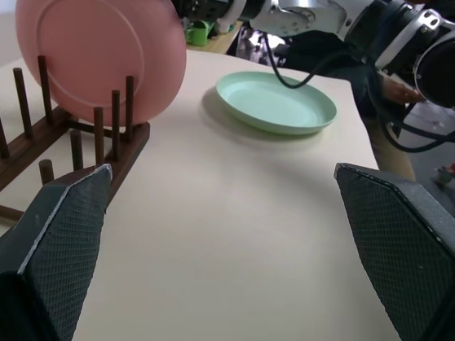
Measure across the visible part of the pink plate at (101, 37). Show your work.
Actual span ≈ 17.4 cm
Endpoints: (17, 37), (183, 37)
Span in the image = 183 - 17 = 166 px
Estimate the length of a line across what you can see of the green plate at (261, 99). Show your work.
Actual span ≈ 18.7 cm
Endpoints: (217, 85), (331, 121)
Span in the image = √((331 - 217)² + (121 - 85)²) = 120 px
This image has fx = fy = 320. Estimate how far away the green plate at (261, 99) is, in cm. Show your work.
Distance from the camera = focal length · actual span / span in the image = 320 · 18.7 / 120 = 49.9 cm
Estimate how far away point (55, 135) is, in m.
0.377
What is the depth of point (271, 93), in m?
0.570
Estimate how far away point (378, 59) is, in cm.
30.9
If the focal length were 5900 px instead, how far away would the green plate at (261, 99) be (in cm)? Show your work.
Distance from the camera = focal length · actual span / span in the image = 5900 · 18.7 / 120 = 919.4 cm
